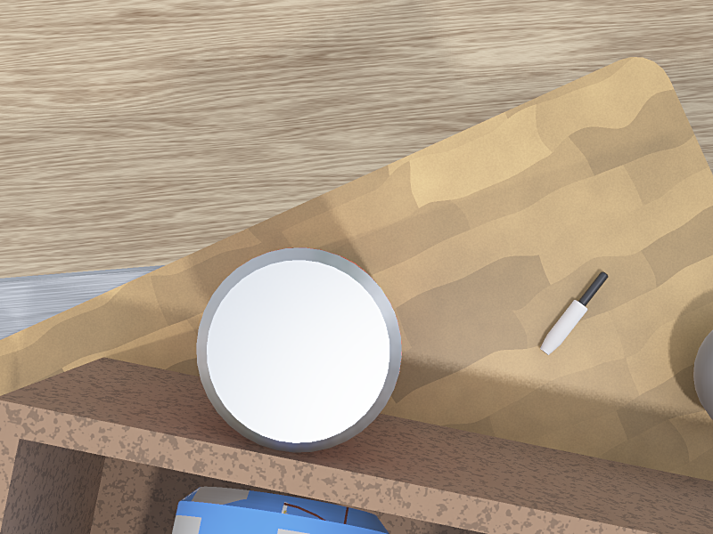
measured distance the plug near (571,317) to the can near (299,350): 16.2 cm
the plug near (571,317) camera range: 38.7 cm
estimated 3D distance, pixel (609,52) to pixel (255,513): 93.1 cm
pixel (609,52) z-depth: 106.7 cm
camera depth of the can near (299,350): 27.2 cm
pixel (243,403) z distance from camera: 27.2 cm
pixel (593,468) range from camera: 36.5 cm
